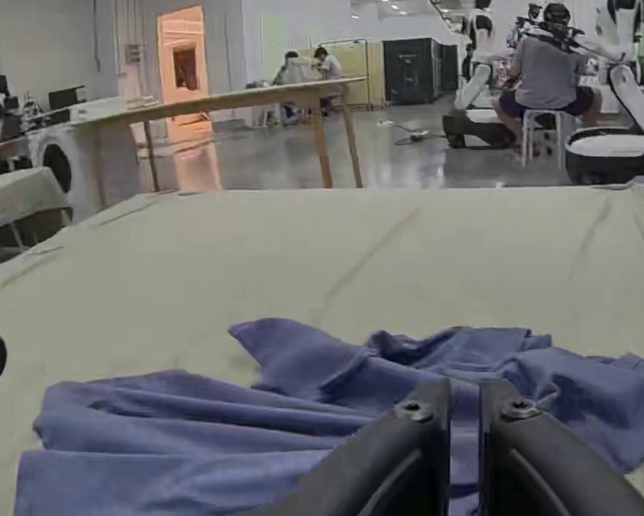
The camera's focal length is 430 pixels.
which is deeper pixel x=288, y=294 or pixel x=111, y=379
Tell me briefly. Ranking pixel x=288, y=294 and pixel x=111, y=379 by depth, the farther comes out as pixel x=288, y=294.
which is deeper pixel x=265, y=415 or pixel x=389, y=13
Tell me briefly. Ranking pixel x=265, y=415 and pixel x=389, y=13 by depth, the farther comes out as pixel x=389, y=13.
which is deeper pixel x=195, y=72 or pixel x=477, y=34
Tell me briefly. Ranking pixel x=195, y=72 and pixel x=477, y=34 by depth, the farther comes out as pixel x=195, y=72.
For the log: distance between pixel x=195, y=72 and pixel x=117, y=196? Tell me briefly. The distance from pixel x=195, y=72 to pixel x=117, y=196 is 5.5m.
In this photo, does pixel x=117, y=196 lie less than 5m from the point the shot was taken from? Yes
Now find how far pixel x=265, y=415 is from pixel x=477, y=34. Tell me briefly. Pixel x=477, y=34 and pixel x=265, y=415 sit about 3.7m from each other.
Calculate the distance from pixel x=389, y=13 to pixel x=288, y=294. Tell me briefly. The Euclidean distance from pixel x=389, y=13 to pixel x=288, y=294 measures 7.8m.
